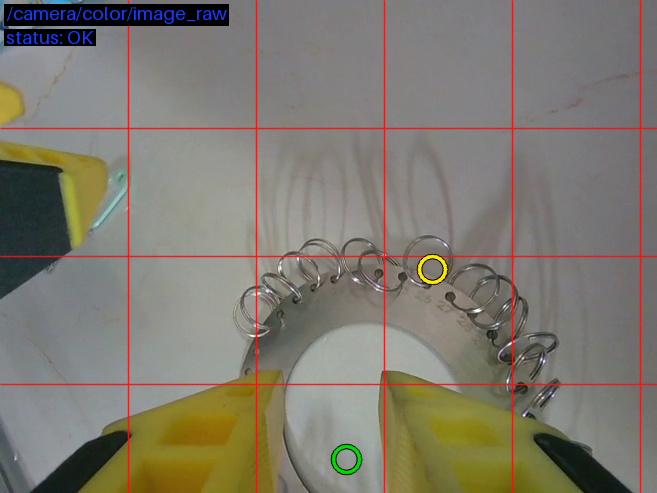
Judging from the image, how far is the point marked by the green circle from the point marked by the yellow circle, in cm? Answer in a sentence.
The actual distance between the point marked by the green circle and the point marked by the yellow circle is close to 9.4cm.
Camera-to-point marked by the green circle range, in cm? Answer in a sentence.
In camera coordinates, the point marked by the green circle has a depth of 18.1cm.
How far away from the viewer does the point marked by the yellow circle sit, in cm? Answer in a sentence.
The depth of the point marked by the yellow circle is 18.5cm.
